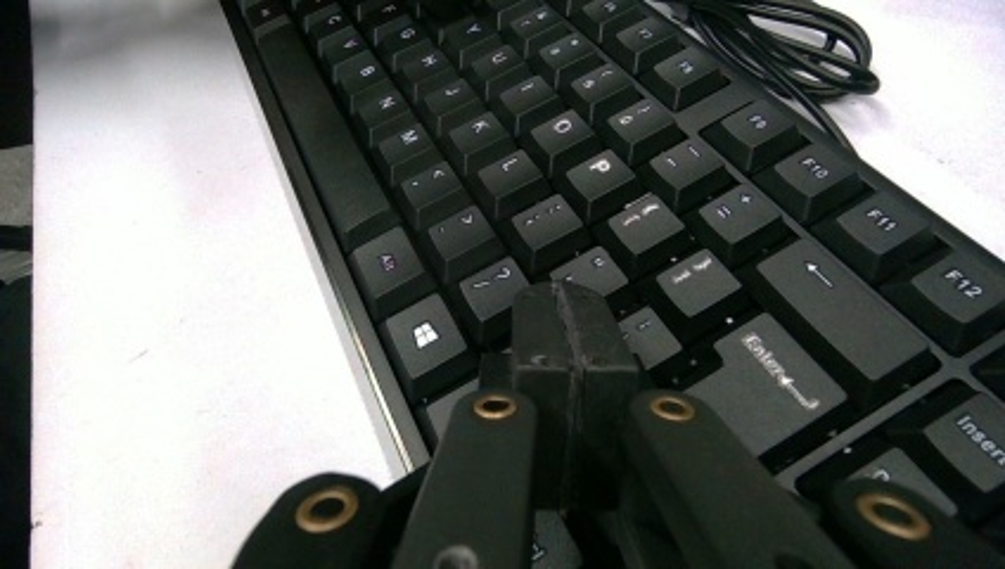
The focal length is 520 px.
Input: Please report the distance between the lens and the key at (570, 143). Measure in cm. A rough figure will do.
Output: 14 cm
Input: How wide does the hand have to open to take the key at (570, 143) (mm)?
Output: 17 mm
